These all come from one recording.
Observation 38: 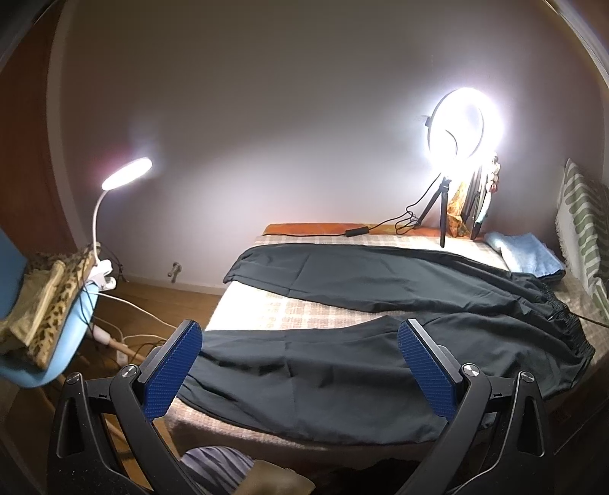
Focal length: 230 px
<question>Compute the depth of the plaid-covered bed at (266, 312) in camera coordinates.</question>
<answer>The estimated depth of the plaid-covered bed at (266, 312) from the camera is 41.8 cm.</answer>
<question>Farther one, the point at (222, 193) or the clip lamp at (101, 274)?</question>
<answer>When the point at (222, 193) and the clip lamp at (101, 274) are compared by camera distance, the farther is the point at (222, 193).</answer>
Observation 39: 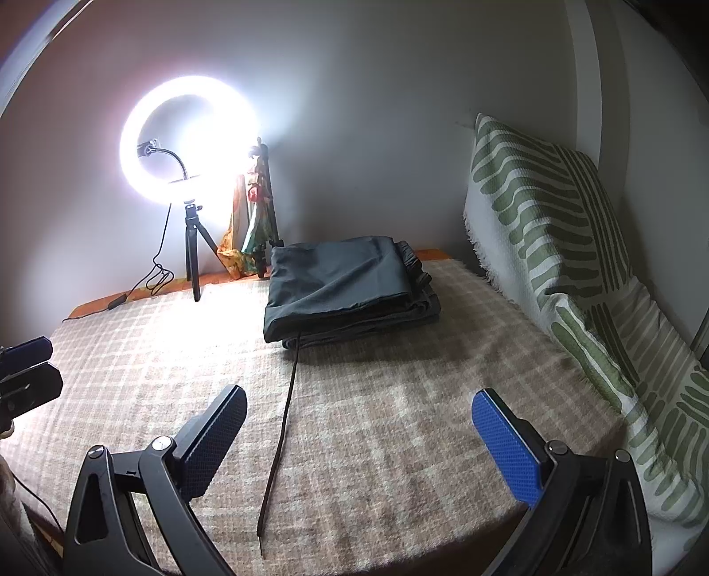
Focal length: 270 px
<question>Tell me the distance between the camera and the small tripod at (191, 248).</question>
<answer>The small tripod at (191, 248) appears at a camera distance of 49.2 cm.</answer>
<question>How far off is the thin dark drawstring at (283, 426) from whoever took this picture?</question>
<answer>From the viewpoint of this photo, the thin dark drawstring at (283, 426) is 28.4 cm away.</answer>
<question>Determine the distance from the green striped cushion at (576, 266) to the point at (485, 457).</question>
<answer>The direct distance between the green striped cushion at (576, 266) and the point at (485, 457) works out to 47.4 cm.</answer>
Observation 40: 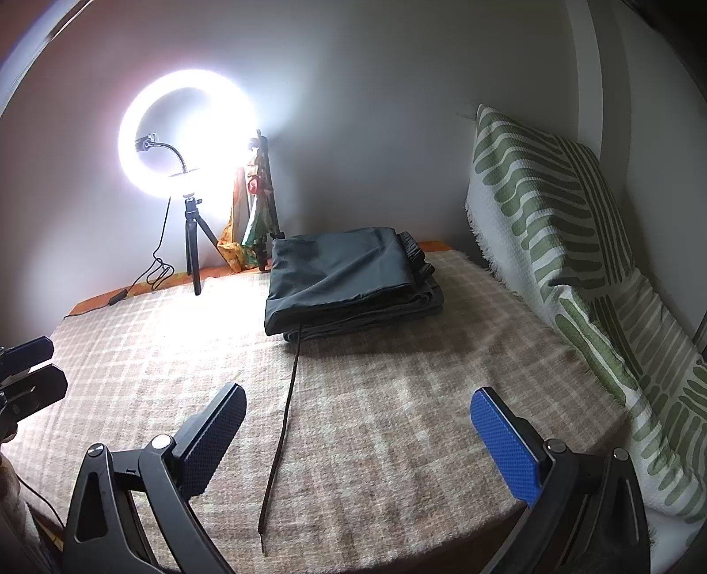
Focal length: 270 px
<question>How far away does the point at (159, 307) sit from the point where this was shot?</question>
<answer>Along the camera's viewing axis, the point at (159, 307) is 45.6 cm out.</answer>
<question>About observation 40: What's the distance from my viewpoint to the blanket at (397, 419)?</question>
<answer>The estimated depth of the blanket at (397, 419) from the camera is 28.4 cm.</answer>
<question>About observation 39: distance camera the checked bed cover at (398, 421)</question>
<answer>In camera coordinates, the checked bed cover at (398, 421) has a depth of 29.5 cm.</answer>
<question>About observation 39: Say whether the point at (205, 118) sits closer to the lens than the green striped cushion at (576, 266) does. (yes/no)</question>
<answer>yes</answer>
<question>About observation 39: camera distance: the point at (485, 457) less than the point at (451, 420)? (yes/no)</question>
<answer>yes</answer>
